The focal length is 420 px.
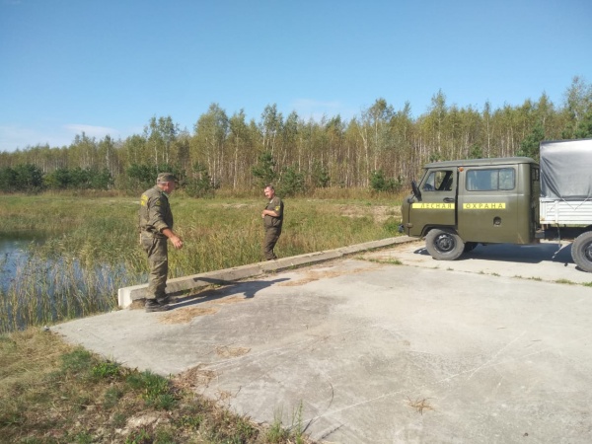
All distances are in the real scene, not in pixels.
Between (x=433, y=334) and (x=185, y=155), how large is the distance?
57.0 meters

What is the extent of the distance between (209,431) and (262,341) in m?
1.66

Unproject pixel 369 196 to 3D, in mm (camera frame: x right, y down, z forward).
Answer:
(5301, -1814, 30547)

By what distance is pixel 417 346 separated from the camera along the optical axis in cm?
445

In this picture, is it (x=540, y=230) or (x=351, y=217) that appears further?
(x=351, y=217)

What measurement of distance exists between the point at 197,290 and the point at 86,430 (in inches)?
151

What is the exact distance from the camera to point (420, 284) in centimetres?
713

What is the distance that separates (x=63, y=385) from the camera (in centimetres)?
359

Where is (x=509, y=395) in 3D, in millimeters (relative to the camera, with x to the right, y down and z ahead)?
(1740, 1411, 3451)

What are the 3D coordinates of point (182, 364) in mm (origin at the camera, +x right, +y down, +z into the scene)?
(-1085, 1357, 4031)

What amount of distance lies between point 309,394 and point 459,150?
1681 inches

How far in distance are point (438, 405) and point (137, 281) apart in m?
7.04

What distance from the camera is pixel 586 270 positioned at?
7762 millimetres

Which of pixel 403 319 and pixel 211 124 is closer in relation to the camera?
pixel 403 319

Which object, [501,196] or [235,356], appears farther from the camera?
[501,196]

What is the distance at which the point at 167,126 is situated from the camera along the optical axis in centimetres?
5438

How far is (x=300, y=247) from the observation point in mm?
11609

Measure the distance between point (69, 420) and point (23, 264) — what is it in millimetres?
7499

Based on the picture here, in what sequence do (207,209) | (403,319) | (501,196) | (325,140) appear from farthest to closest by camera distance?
1. (325,140)
2. (207,209)
3. (501,196)
4. (403,319)

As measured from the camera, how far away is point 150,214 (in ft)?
18.8

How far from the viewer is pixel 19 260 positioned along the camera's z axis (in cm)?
1097

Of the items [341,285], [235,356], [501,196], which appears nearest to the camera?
[235,356]

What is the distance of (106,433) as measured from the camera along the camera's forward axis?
2.96 metres
